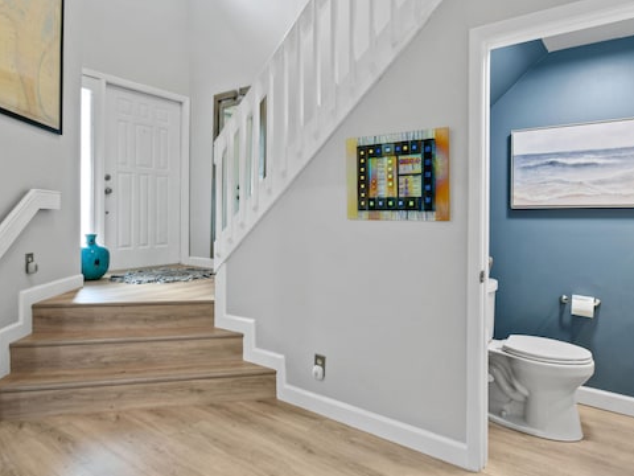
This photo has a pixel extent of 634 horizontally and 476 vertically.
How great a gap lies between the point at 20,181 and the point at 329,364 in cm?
217

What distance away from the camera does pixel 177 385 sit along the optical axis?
2633 mm

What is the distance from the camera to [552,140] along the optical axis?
8.76 ft

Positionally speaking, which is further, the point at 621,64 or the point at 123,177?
the point at 123,177

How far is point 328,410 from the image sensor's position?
2.44 m

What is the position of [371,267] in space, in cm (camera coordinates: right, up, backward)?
(29, -16, -224)

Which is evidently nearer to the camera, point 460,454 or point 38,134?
point 460,454

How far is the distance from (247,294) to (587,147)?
2.36m

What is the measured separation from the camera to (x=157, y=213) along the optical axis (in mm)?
4684

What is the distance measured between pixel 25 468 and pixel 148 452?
482 millimetres

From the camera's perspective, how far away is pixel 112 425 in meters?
2.40

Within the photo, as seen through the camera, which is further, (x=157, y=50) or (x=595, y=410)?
(x=157, y=50)

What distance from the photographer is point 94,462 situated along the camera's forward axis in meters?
2.04

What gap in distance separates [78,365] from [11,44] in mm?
1912

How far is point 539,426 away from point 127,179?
407cm

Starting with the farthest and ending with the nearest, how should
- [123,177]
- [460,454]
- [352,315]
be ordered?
[123,177] > [352,315] > [460,454]

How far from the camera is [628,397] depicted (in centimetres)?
241

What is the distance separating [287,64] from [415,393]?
6.66 ft

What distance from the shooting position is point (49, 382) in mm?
2535

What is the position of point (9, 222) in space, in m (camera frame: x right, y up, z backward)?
(-1.71, 0.09, -2.58)

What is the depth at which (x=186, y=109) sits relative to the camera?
4797 mm

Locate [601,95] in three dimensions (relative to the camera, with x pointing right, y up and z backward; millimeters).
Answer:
(1781, 888, -2495)

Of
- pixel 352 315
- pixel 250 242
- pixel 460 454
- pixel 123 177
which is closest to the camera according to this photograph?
pixel 460 454
